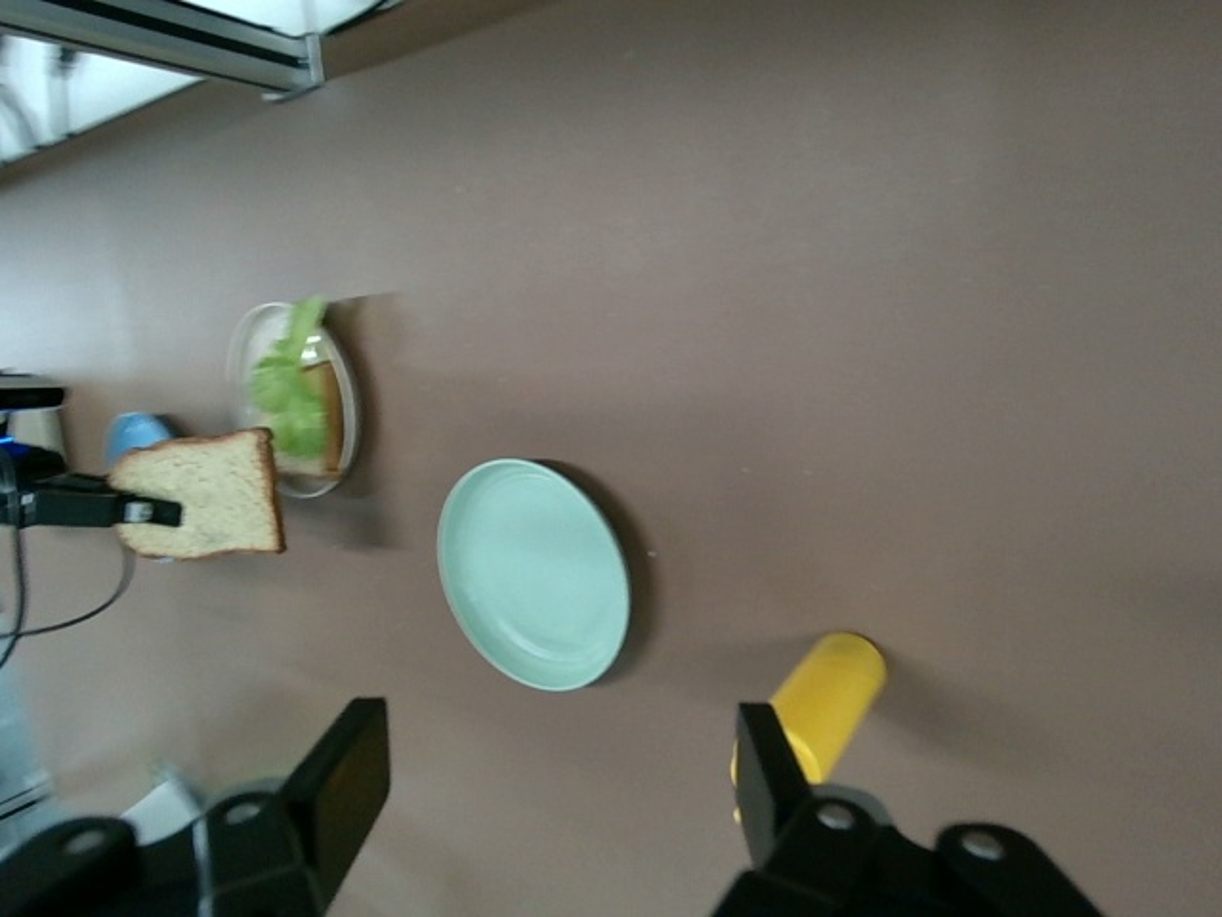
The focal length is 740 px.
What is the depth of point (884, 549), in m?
0.463
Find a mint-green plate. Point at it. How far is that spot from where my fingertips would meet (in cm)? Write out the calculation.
Where the fingertips would meet: at (567, 730), depth: about 16.4 cm
Mint-green plate: at (531, 568), depth: about 62.6 cm
Ahead = object depth - fingertip depth = 62.6 - 16.4 = 46.2 cm
Right of the fingertips: about -6.0 cm
Down from the fingertips: about 3.1 cm
Distance = sqrt(ahead^2 + right^2 + down^2) = sqrt(46.2^2 + (-6.0)^2 + 3.1^2) = 46.7 cm
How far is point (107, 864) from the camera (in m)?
0.099
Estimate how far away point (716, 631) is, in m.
0.545
